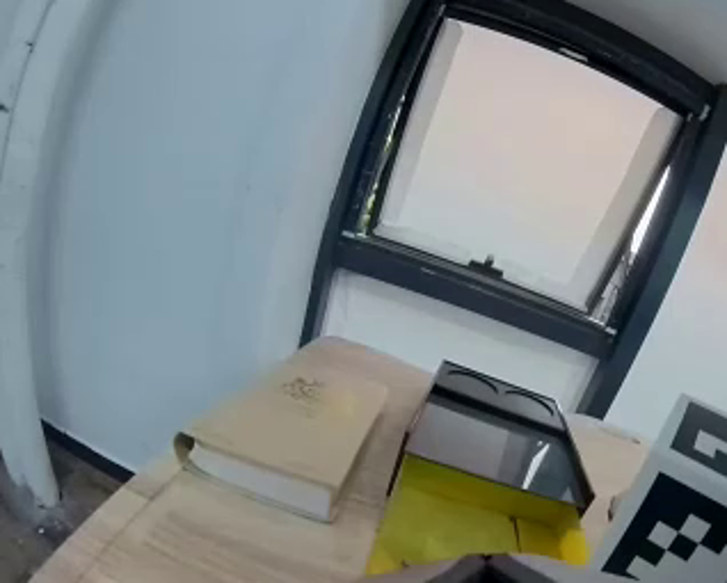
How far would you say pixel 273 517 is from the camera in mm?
268

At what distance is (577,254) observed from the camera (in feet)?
3.405

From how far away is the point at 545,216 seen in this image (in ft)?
3.439

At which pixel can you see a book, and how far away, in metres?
(280, 449), 0.298 metres

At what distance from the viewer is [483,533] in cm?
26.6

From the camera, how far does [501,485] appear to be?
27.6 centimetres

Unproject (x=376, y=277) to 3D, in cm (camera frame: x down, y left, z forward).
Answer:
(-4.0, -3.5, 104.0)

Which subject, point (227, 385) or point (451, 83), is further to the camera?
point (451, 83)

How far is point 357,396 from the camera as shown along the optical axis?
0.422 meters

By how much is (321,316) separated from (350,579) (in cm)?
88.4

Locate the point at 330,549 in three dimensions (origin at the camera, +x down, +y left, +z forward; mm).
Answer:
(206, 41, 242)

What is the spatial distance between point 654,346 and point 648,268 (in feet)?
0.988

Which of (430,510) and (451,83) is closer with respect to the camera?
(430,510)

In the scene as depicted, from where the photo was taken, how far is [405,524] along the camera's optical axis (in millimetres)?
271

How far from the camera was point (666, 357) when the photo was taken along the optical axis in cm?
86.1

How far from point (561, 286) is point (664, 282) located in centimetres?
35.7

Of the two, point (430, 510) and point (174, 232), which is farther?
point (174, 232)

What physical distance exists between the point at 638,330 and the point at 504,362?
433 mm
